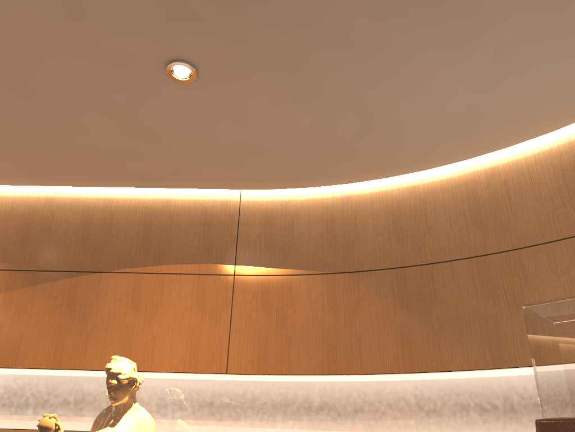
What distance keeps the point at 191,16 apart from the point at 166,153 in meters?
1.33

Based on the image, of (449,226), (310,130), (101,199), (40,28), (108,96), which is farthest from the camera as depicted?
(101,199)

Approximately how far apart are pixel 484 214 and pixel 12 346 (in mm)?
3567

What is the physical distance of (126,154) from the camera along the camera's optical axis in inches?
146

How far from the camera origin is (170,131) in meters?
3.43

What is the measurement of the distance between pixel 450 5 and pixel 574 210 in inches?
62.3

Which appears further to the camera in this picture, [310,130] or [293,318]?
[293,318]

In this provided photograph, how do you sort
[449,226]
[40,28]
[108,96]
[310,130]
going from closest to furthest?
1. [40,28]
2. [108,96]
3. [310,130]
4. [449,226]

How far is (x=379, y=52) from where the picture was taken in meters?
2.71

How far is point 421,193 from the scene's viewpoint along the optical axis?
12.5 feet

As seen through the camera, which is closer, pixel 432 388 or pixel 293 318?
pixel 432 388

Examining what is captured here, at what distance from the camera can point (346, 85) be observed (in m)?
2.96

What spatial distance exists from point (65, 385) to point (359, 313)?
2.17 metres

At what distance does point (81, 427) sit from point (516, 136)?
3574 mm

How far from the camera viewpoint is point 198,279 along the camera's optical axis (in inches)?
153

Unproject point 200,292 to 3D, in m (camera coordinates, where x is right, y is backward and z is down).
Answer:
(-0.67, -3.85, 0.59)

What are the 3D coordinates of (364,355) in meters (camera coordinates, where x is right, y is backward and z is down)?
(0.54, -3.48, 0.97)

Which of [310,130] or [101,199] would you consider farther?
[101,199]

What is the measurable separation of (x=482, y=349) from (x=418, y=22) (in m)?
2.02

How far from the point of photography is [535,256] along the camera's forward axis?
319cm

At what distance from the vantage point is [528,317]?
2326 millimetres

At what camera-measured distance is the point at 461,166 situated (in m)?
3.74

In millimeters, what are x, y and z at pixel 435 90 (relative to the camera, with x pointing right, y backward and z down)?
(883, -2970, -749)
